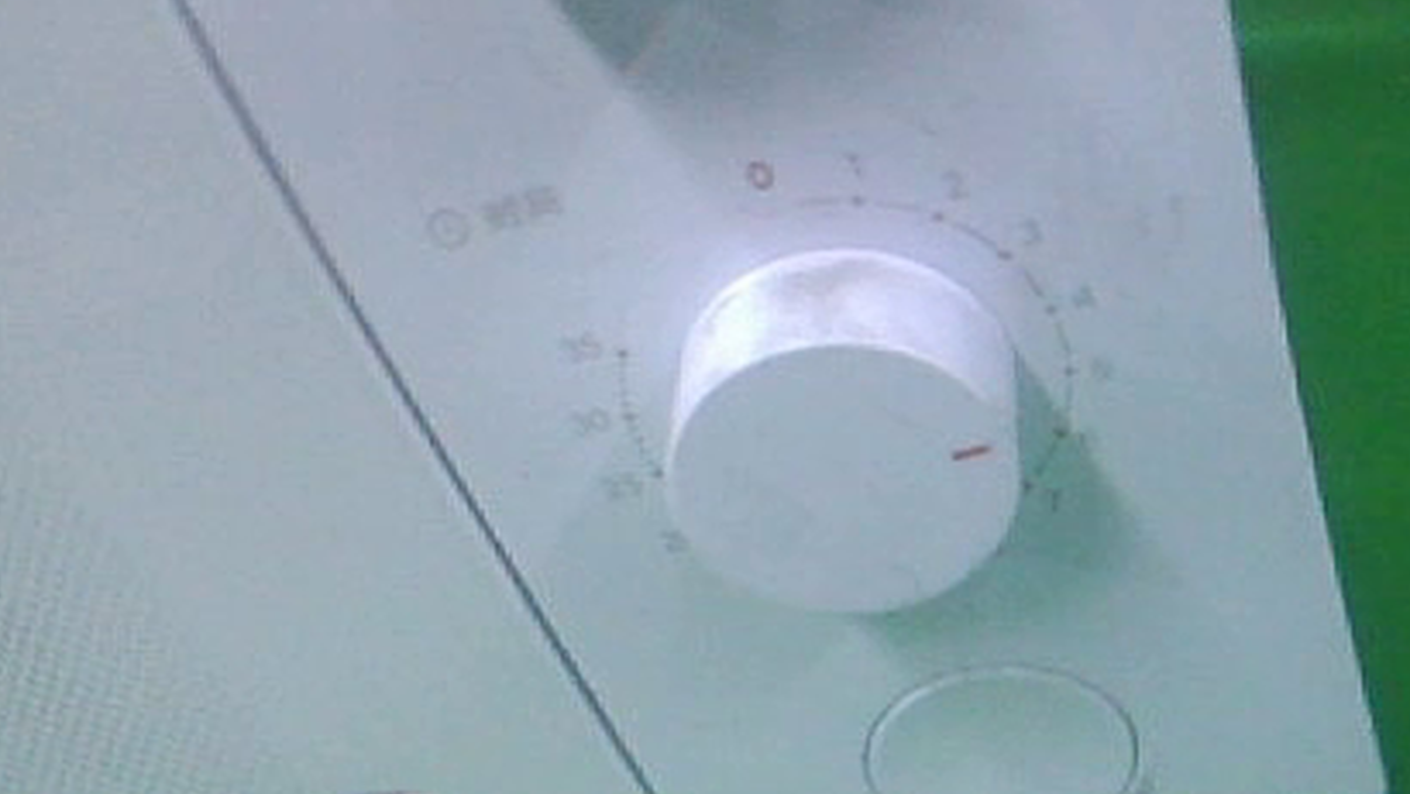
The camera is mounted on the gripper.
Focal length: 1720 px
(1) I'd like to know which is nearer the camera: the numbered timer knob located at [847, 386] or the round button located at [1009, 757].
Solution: the numbered timer knob
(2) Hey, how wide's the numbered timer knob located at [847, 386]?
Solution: 3.4 cm
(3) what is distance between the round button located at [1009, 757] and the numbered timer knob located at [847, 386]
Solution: 6.9 cm
